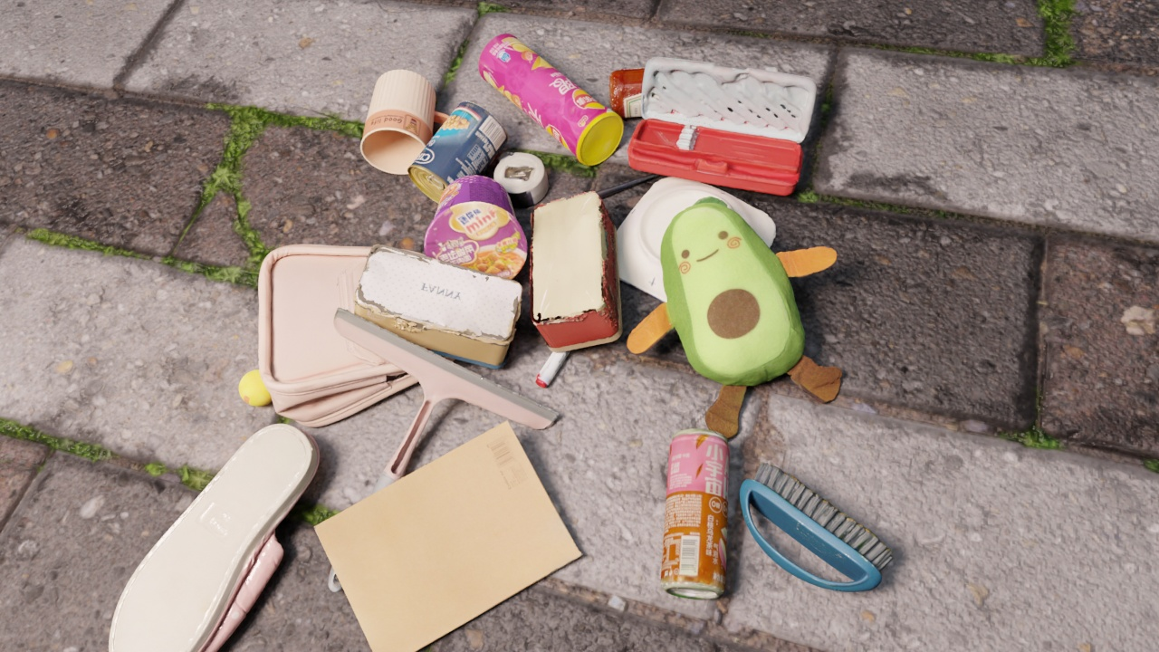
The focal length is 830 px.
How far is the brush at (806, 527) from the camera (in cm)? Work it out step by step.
Edges: (740, 486), (878, 584)
Real size across the view ≈ 15.2 cm
Apparent size = √((878 - 740)² + (584 - 486)²) = 169 px
Depth = focal length × real size / apparent size = 830 × 15.2 / 169 = 74.7 cm
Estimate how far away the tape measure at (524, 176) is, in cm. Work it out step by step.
Edges: (492, 177), (548, 177)
Real size across the view ≈ 6.7 cm
Apparent size = 548 - 492 = 56 px
Depth = focal length × real size / apparent size = 830 × 6.7 / 56 = 99.3 cm
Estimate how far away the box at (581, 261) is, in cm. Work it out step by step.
Edges: (567, 197), (577, 350)
Real size across the view ≈ 16.4 cm
Apparent size = √((577 - 567)² + (350 - 197)²) = 153 px
Depth = focal length × real size / apparent size = 830 × 16.4 / 153 = 89.0 cm
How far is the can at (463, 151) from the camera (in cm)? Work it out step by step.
Edges: (488, 113), (424, 194)
Real size across the view ≈ 12.6 cm
Apparent size = √((488 - 424)² + (194 - 113)²) = 103 px
Depth = focal length × real size / apparent size = 830 × 12.6 / 103 = 101.5 cm
